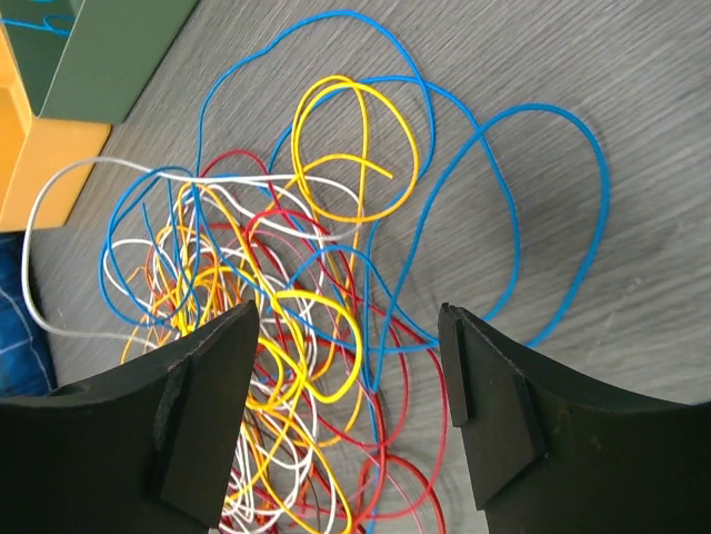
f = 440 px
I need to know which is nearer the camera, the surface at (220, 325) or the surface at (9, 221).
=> The surface at (220, 325).
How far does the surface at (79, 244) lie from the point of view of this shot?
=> 444 millimeters.
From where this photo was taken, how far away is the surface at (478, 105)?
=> 173 millimeters.
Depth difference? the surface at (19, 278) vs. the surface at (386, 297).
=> 315 millimeters.
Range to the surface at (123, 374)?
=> 85 millimeters.
